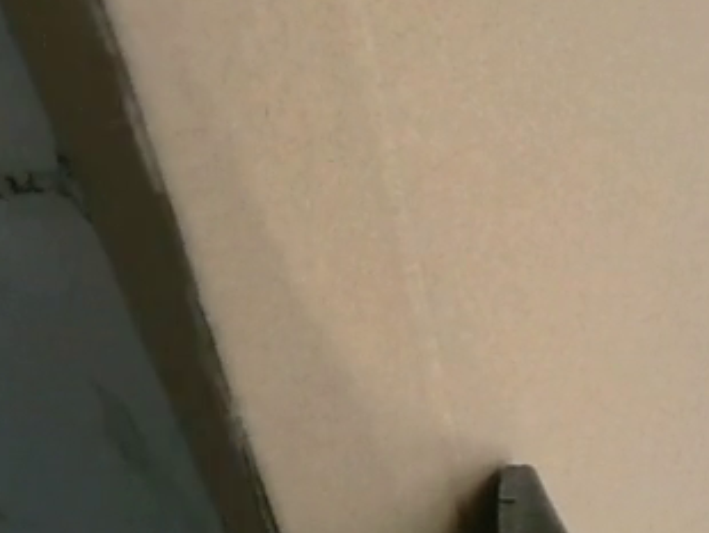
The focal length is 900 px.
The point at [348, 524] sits 103 millimetres from the camera.
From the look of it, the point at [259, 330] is 94 millimetres from the camera.
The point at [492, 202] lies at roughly 132 millimetres from the camera.
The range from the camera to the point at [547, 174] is 146 millimetres.
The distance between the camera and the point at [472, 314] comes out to 127 millimetres.
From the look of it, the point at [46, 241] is 145 millimetres from the camera.
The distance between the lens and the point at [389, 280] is 112 millimetres.
